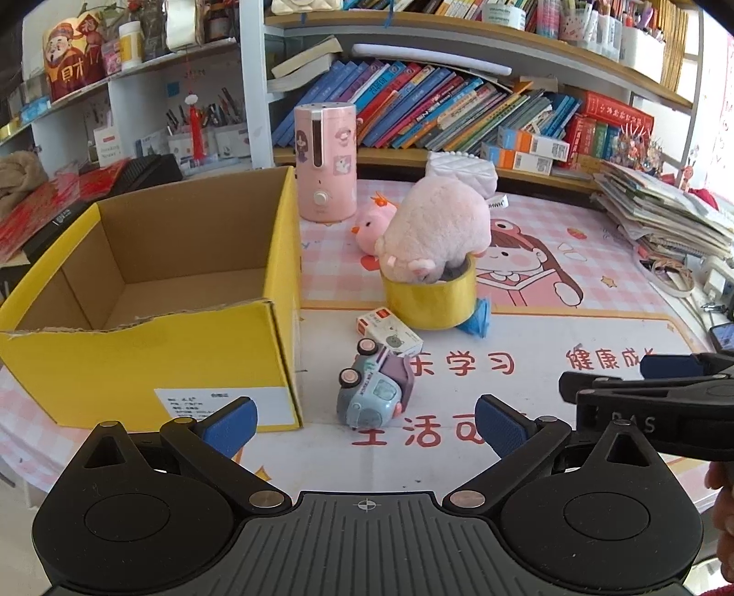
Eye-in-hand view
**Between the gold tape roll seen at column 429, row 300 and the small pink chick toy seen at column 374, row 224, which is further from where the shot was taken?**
The small pink chick toy.

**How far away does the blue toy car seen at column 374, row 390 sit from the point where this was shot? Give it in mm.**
213 millimetres.

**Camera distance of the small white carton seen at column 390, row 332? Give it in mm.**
283 millimetres.

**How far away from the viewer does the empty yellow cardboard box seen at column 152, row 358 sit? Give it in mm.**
161 millimetres.

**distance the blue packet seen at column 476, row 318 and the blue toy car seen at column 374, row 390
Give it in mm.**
132 millimetres.

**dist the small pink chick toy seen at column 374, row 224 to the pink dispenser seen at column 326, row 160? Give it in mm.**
113 millimetres.

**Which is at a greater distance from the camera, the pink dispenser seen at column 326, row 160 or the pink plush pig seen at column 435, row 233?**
The pink dispenser.

